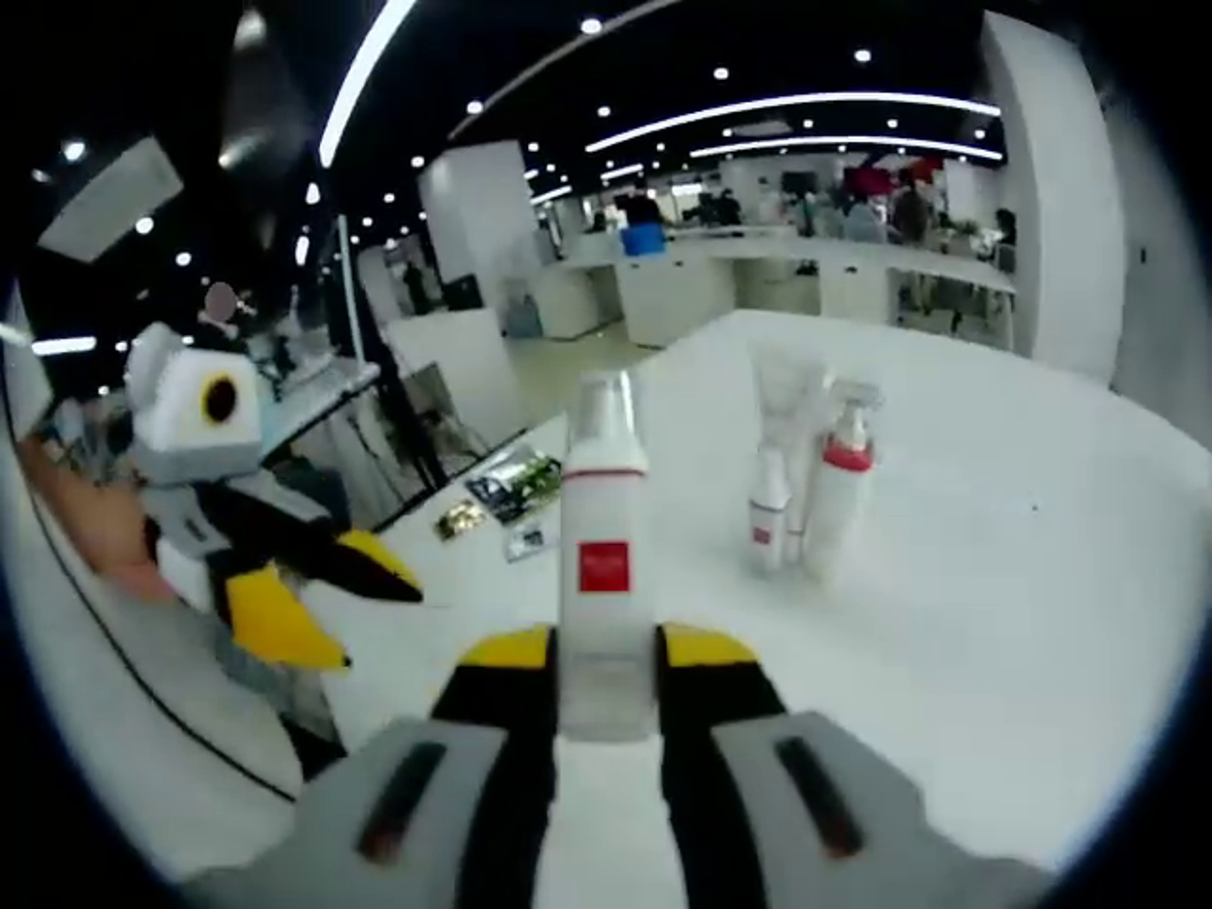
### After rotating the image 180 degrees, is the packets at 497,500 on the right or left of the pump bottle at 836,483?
right

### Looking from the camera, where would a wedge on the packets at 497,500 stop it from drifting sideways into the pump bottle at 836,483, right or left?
right

